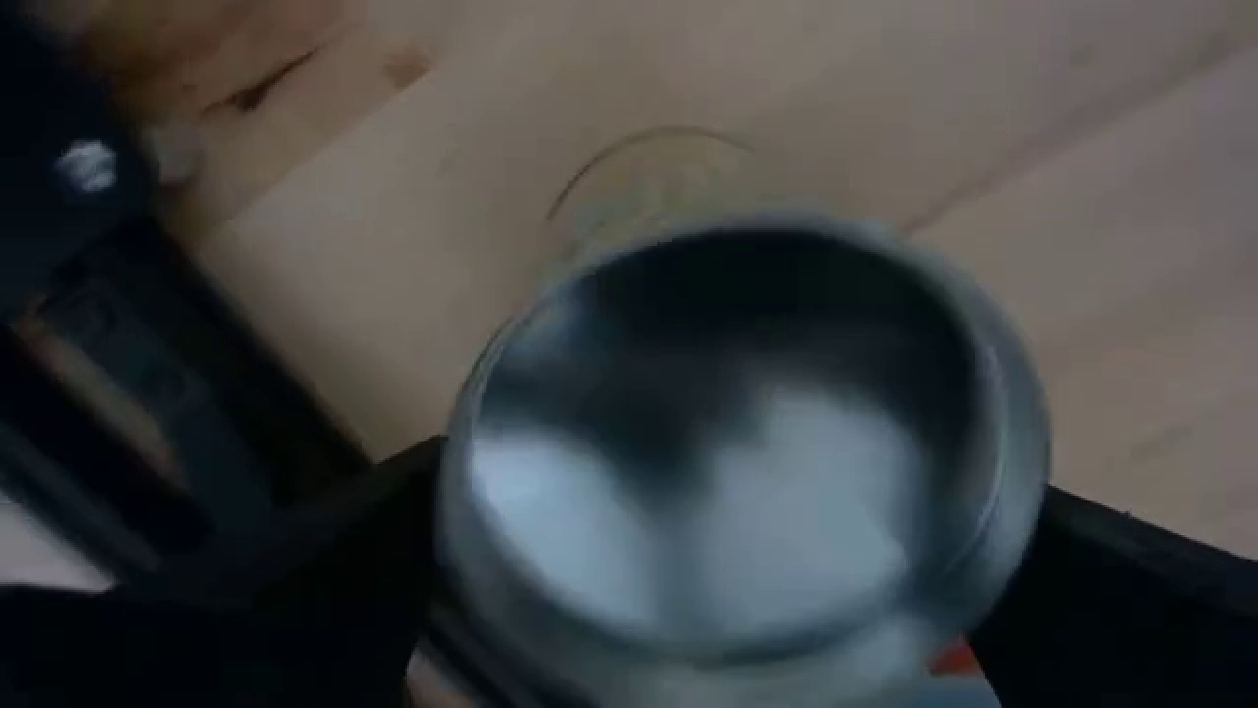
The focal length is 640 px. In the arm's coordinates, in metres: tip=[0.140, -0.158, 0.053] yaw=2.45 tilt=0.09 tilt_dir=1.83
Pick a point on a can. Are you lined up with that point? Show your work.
Can: at (740, 443)
Where the gripper would land: (692, 471)
Offset right in the image ≈ 0.003 m
Offset up in the image ≈ 0.017 m
Image right, in the arm's axes = (cos(yaw), sin(yaw)) = (cos(2.45), sin(2.45)) = (-0.770, 0.638)
Image up, in the arm's axes = (-sin(yaw), cos(yaw)) = (-0.638, -0.770)
Move = offset right × image right + offset up × image up = 0.003 × (-0.770, 0.638) + 0.017 × (-0.638, -0.770) = (-0.013, -0.011) m
Goal = tip + move = (0.140, -0.158) + (-0.013, -0.011) = (0.127, -0.169) m
Distance to move = √((-0.013)² + (-0.011)²) = 0.017 m
Lined up (within 0.02 m)? 0.017 < 0.02, so yes
